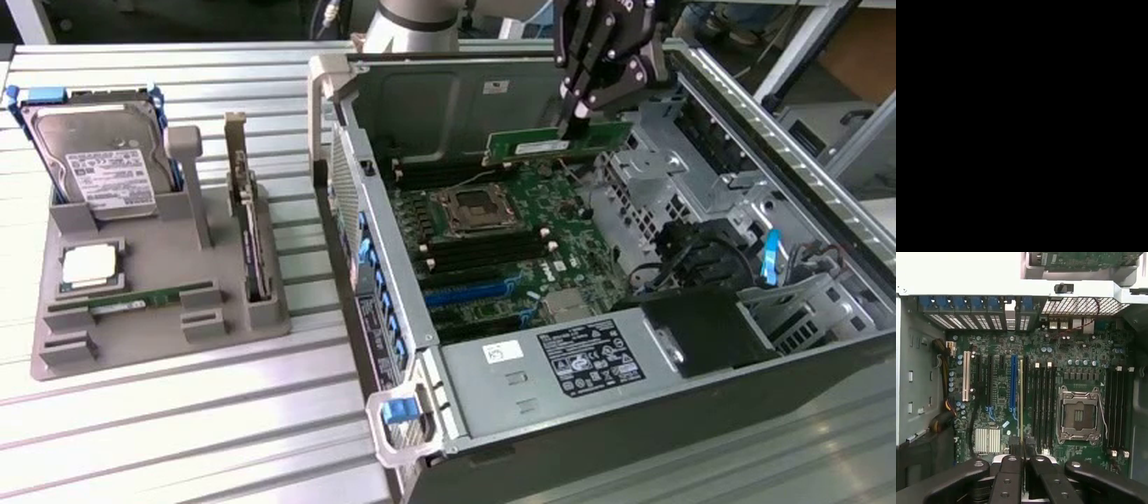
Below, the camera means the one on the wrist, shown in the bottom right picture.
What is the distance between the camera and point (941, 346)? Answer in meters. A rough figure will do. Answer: 0.29 meters or so.
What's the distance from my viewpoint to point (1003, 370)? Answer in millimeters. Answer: Point (1003, 370) sits about 362 millimeters away.
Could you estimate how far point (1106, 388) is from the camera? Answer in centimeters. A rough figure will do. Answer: Roughly 37 centimeters.
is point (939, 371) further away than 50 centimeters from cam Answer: no
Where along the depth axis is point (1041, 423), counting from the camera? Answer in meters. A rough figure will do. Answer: Point (1041, 423) sits about 0.36 meters away.
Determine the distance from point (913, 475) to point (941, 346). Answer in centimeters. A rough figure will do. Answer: Estimated: 17 centimeters.
